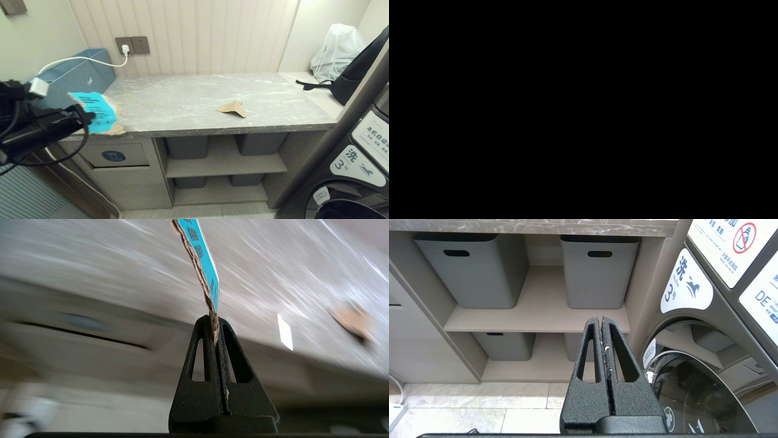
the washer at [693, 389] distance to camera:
36.2 centimeters
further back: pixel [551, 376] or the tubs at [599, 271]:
pixel [551, 376]
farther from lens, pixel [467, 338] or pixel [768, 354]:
pixel [467, 338]
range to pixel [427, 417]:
93.8 centimeters
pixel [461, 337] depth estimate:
85.2 centimeters
